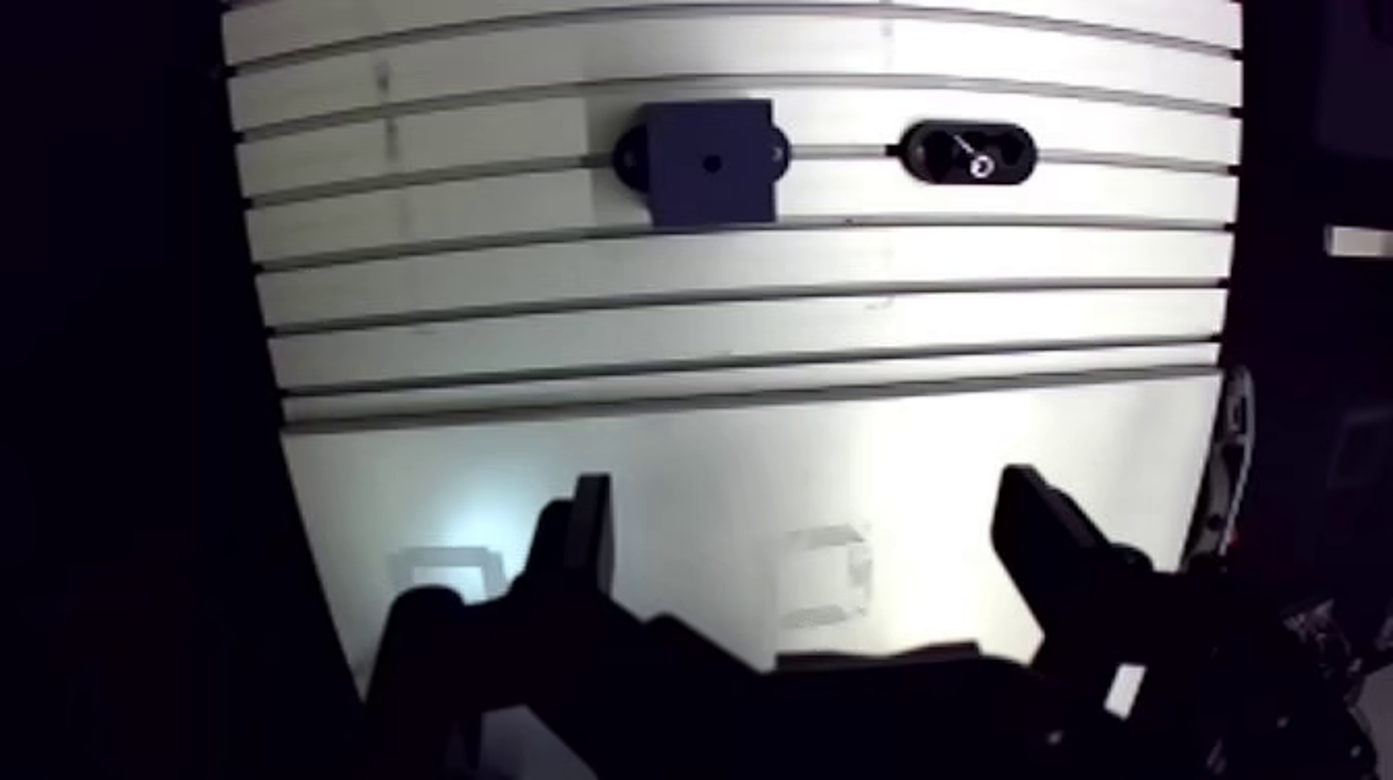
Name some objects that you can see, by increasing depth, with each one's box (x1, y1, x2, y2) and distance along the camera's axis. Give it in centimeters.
dark blue square block: [643, 100, 779, 228], 45.9 cm
black oval metal part: [612, 124, 792, 195], 50.7 cm
black oval metal part: [893, 120, 1039, 185], 51.2 cm

